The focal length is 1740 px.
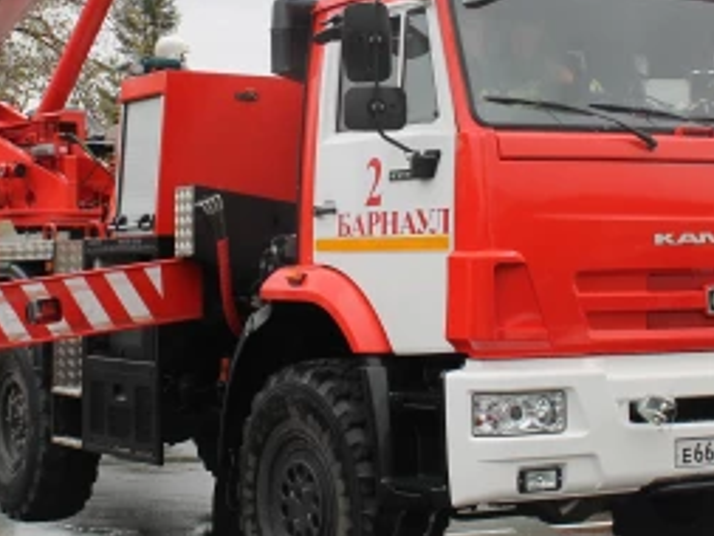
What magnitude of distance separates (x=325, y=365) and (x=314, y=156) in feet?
3.10

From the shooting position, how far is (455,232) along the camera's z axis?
6.52m

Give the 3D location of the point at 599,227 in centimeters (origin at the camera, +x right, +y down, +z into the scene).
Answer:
(92, -16, 660)

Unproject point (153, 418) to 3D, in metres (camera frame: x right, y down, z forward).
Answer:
(-1.03, 0.76, 8.86)

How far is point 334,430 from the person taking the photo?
6.98 metres

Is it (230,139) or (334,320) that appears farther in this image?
(230,139)

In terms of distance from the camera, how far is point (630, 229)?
21.8ft

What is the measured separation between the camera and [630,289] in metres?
6.71

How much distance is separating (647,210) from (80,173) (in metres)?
5.20

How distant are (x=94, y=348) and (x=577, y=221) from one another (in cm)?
377

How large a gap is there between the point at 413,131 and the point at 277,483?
1.70 meters

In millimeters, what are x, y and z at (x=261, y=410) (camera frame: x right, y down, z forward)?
(-413, 613, 7532)

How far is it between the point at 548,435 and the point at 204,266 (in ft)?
8.86

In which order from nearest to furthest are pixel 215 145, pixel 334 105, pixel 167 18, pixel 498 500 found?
pixel 498 500 → pixel 334 105 → pixel 215 145 → pixel 167 18

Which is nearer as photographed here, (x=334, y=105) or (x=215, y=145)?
(x=334, y=105)

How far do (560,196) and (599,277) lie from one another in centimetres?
36

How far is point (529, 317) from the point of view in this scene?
6.49m

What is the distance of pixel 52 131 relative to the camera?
11.7m

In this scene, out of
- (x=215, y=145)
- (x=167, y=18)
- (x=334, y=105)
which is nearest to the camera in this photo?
(x=334, y=105)

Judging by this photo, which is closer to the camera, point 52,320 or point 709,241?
point 709,241

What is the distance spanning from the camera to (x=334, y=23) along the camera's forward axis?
7552 mm

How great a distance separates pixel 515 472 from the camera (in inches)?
250

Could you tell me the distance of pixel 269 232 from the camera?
8620mm
